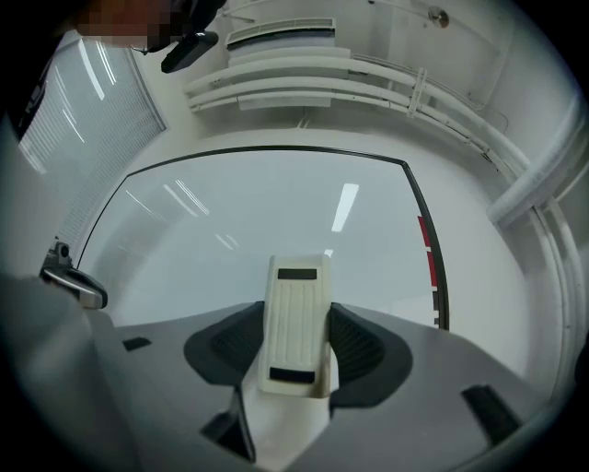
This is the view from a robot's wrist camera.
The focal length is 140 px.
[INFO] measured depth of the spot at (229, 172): 0.279 meters.
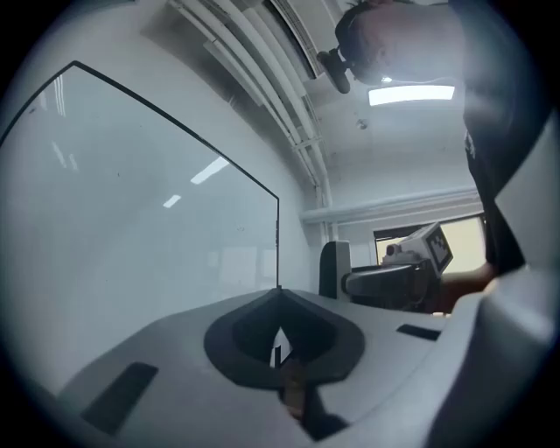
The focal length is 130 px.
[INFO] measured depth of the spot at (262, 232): 0.705 meters.
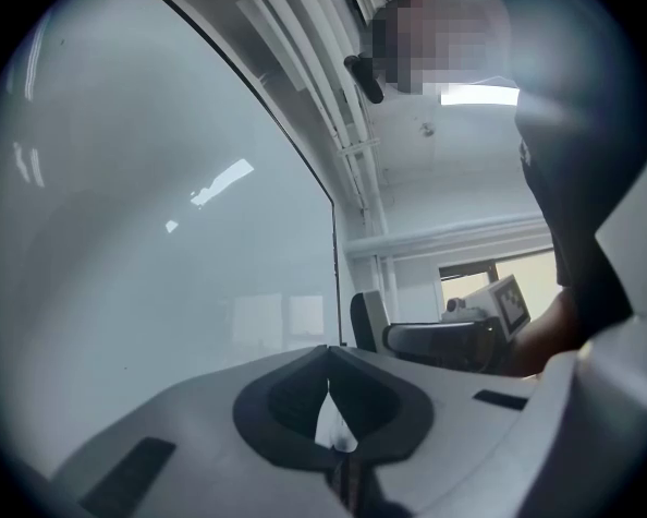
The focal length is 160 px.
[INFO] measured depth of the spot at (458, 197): 1.973 meters.
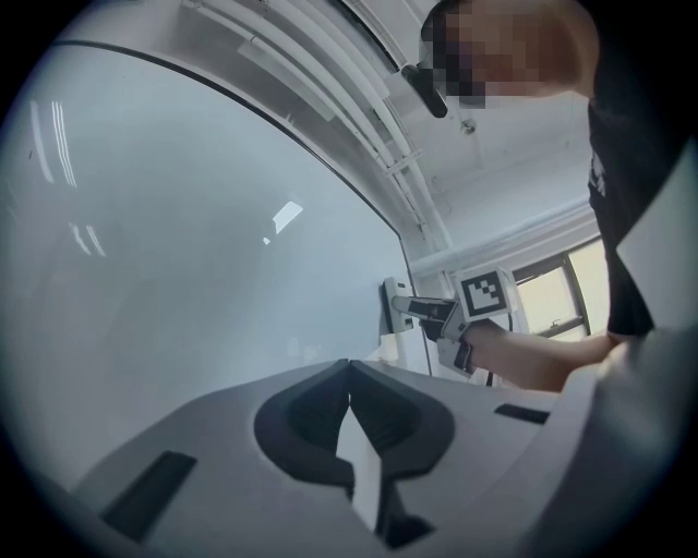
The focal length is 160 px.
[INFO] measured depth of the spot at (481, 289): 0.186 meters.
